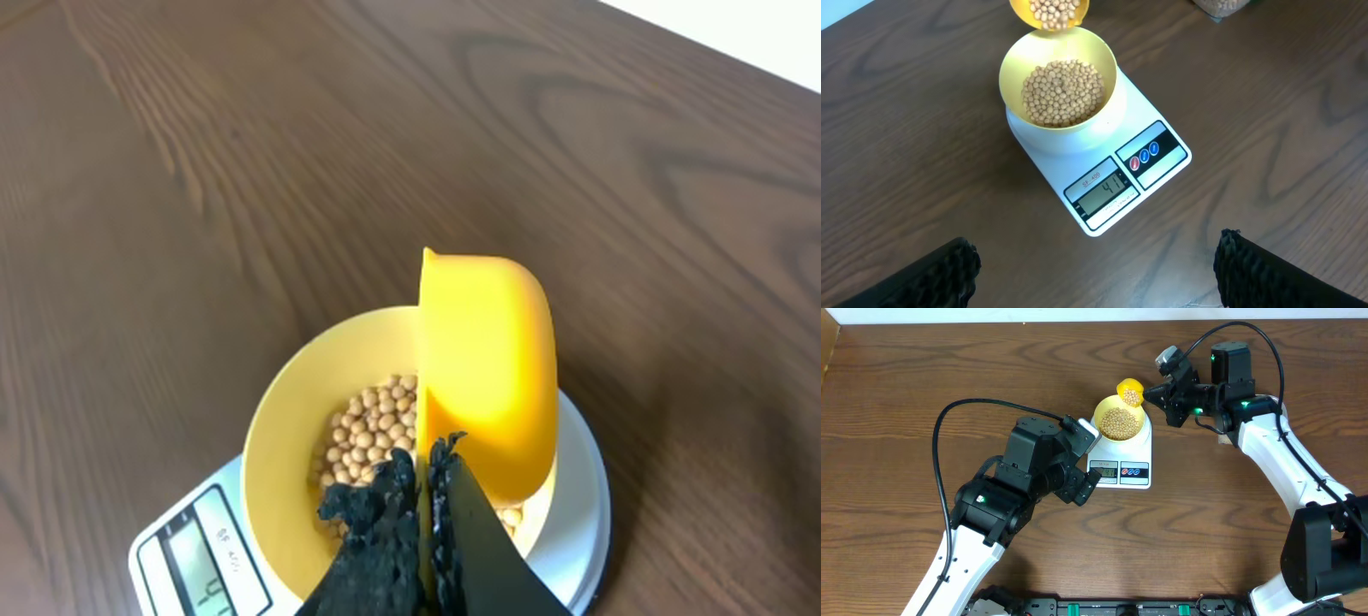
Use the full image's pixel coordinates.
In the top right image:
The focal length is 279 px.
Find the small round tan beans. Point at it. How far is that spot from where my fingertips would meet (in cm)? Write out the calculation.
Where the fingertips would meet: at (1093, 252), depth ≈ 9.5 cm
Small round tan beans: at (1063, 90), depth ≈ 30.8 cm
Ahead = object depth − fingertip depth = 30.8 − 9.5 = 21.3 cm
Right of the fingertips ≈ -3.5 cm
Down from the fingertips ≈ -10.4 cm
Total distance = √(ahead² + right² + down²) = √(21.3² + (-3.5)² + (-10.4)²) = 24.0 cm
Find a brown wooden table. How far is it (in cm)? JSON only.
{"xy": [1265, 128], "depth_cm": 34.6}
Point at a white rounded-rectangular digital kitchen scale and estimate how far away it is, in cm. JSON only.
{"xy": [1150, 107], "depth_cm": 33.3}
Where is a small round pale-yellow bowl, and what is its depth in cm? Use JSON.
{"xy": [1013, 69], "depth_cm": 29.3}
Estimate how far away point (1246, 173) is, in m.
0.329
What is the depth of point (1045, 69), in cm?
31.6
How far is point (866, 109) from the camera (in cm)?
36.3
